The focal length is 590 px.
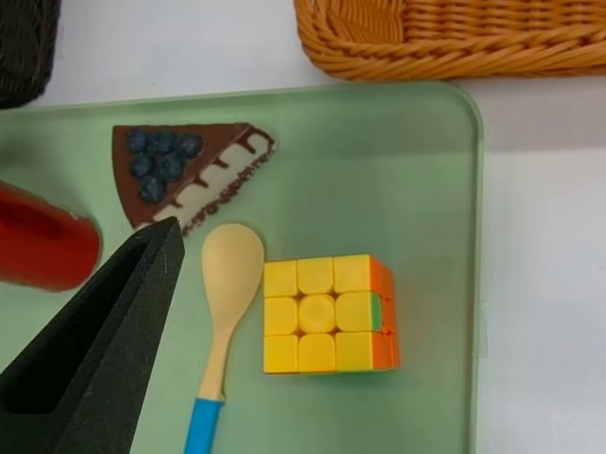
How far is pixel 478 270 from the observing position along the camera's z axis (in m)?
0.30

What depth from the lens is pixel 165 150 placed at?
343 mm

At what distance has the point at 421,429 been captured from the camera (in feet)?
0.99

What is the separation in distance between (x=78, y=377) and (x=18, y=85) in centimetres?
40.4

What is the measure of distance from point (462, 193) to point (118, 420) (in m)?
0.27

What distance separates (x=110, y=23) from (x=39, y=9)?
49mm

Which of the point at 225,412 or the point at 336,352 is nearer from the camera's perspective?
the point at 336,352

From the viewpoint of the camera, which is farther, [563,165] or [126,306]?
[563,165]

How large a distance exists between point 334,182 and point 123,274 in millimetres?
258

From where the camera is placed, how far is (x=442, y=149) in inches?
13.19

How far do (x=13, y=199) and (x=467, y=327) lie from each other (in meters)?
0.26

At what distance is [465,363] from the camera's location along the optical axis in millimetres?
303

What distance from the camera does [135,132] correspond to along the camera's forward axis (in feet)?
1.15

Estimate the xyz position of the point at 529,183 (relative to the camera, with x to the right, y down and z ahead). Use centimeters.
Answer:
(12.6, -2.4, 31.7)

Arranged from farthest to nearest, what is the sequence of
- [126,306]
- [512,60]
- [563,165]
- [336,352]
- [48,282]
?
1. [48,282]
2. [563,165]
3. [336,352]
4. [512,60]
5. [126,306]

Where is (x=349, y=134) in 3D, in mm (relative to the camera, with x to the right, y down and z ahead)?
(29, -56, 358)

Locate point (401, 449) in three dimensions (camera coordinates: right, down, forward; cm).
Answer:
(5.3, 11.9, 30.3)

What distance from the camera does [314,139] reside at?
365 mm

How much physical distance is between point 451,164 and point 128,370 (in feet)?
0.89

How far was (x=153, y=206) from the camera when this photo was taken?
344 millimetres

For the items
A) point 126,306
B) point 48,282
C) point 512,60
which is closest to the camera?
point 126,306

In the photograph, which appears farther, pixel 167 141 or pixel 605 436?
pixel 167 141

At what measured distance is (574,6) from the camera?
321 millimetres
